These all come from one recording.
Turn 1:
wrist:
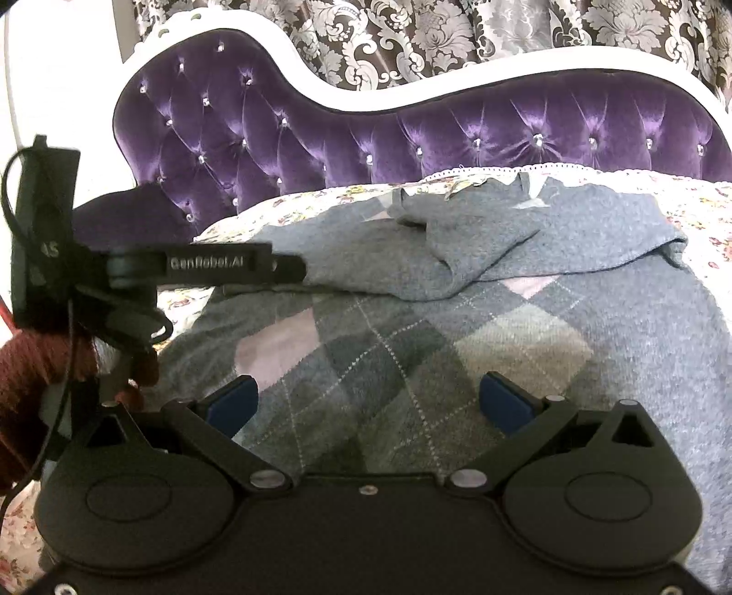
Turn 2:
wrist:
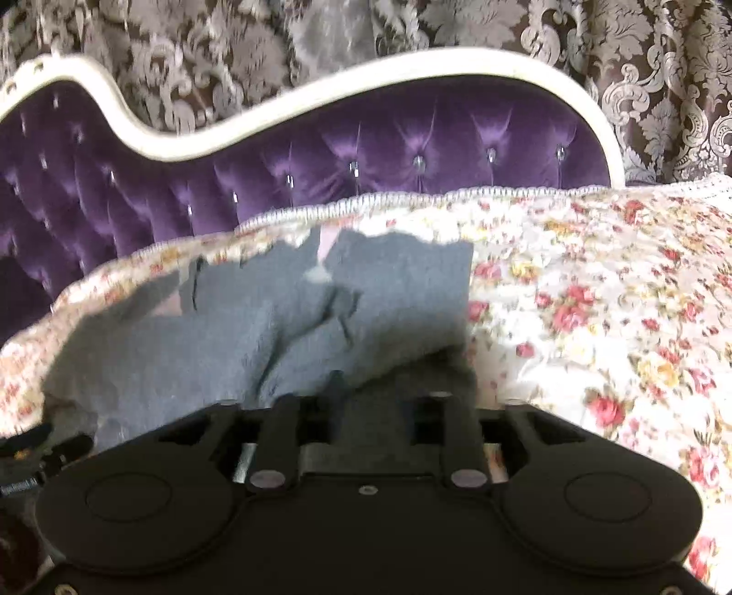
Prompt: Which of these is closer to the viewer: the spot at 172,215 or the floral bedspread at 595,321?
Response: floral bedspread at 595,321

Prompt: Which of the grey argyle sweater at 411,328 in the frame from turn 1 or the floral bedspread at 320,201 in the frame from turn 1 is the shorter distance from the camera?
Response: grey argyle sweater

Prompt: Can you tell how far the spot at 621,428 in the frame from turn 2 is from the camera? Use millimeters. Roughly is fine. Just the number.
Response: 131

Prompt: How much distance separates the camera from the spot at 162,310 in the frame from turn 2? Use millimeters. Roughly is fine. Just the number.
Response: 305

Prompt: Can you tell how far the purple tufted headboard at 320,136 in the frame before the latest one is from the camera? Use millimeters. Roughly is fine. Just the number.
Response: 554

